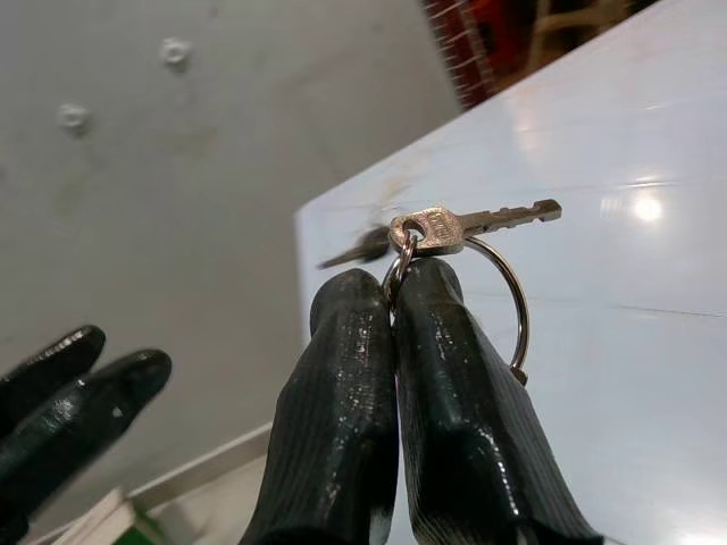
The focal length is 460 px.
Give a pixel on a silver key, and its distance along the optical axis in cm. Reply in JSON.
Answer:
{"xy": [460, 224], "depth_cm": 10.6}

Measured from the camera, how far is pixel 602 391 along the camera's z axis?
0.203 m

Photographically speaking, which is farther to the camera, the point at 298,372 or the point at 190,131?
the point at 190,131

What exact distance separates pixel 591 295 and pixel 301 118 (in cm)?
80.9

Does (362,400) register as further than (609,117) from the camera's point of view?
No

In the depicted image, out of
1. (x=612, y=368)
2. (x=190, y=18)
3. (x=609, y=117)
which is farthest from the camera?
(x=190, y=18)

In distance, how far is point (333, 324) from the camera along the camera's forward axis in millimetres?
74

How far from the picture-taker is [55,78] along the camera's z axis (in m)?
0.896

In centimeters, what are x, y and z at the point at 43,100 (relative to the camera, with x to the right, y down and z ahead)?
(-61.9, -32.3, 90.9)

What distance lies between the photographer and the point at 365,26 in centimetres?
89.0

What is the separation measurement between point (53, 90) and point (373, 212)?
78.6cm

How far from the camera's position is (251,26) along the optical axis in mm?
880

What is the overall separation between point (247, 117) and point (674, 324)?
2.912ft

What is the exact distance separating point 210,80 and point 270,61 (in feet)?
0.413

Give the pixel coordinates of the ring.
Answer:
(514, 309)

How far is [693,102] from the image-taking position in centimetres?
34.9

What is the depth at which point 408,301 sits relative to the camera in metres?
0.084

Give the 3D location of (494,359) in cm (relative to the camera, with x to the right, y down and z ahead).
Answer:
(2.0, 1.4, 6.7)

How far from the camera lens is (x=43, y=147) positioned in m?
0.941
